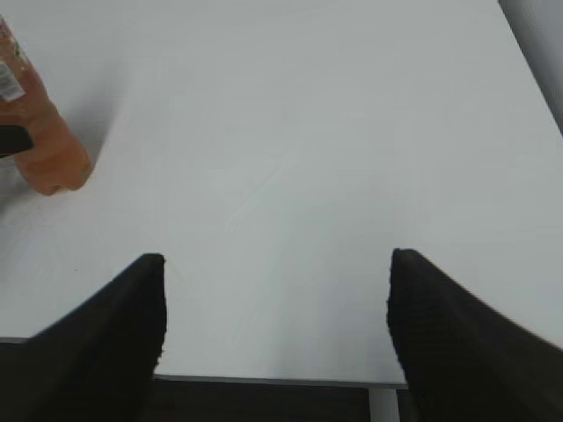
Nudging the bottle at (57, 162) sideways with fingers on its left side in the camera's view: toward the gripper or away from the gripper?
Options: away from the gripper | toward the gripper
toward the gripper
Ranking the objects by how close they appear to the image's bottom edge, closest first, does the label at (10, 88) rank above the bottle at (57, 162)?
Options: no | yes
no
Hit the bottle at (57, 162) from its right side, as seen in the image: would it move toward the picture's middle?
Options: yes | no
no
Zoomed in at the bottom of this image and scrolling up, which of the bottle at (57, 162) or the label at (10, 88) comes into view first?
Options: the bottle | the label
the bottle
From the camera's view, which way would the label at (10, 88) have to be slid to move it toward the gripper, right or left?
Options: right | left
right
